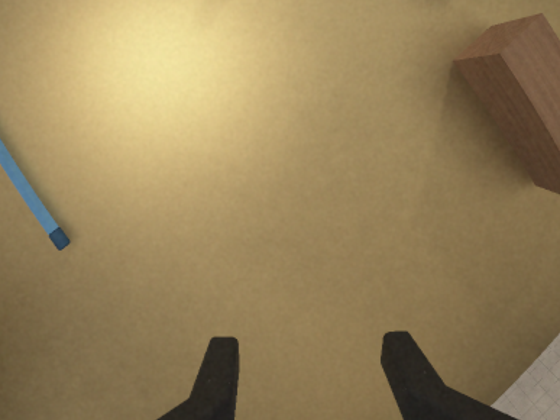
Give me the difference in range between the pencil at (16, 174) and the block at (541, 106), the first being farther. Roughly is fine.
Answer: Roughly 4 centimeters
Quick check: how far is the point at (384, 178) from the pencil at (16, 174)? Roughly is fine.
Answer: Roughly 21 centimeters
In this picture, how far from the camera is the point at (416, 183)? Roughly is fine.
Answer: Roughly 24 centimeters
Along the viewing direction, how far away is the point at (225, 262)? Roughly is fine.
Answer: Roughly 25 centimeters
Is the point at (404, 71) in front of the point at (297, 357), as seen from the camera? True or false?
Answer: True
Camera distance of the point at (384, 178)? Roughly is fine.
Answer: Roughly 24 centimeters
